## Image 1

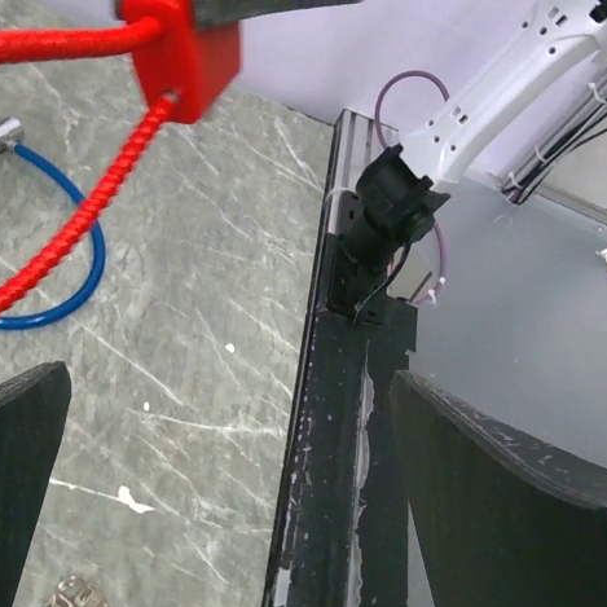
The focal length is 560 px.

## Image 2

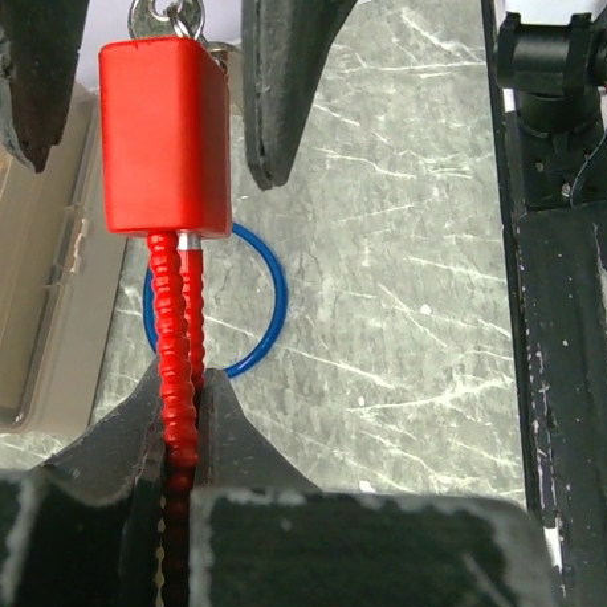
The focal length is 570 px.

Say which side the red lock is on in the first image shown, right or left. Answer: left
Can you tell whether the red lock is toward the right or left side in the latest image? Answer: left
